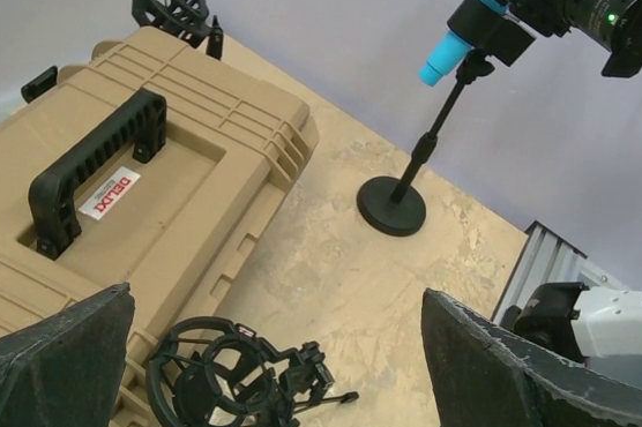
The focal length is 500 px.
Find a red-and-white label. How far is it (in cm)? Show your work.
Position in the image: (111, 190)
Endpoints: (87, 215), (132, 170)
Apparent size = sqrt((132 - 87)**2 + (215 - 170)**2) = 64 px
Real size ~ 5.5 cm
Distance = focal length * real size / apparent size = 500 * 5.5 / 64 = 43.0 cm
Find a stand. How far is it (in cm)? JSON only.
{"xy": [389, 201], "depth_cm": 77.1}
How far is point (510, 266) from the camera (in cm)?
77.8
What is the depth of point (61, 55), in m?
0.763
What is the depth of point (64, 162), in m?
0.330
